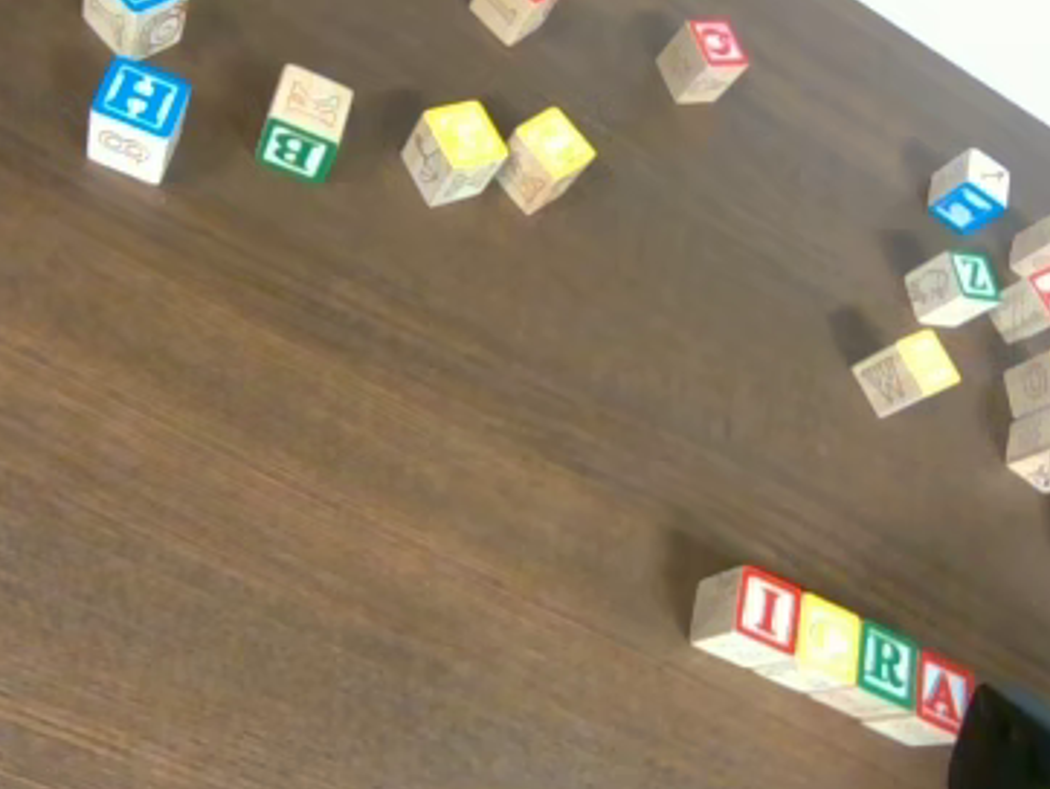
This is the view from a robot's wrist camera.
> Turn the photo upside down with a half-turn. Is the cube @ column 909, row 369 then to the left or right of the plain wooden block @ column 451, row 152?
left
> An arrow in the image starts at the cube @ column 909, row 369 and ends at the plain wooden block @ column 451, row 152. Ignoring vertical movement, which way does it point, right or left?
left
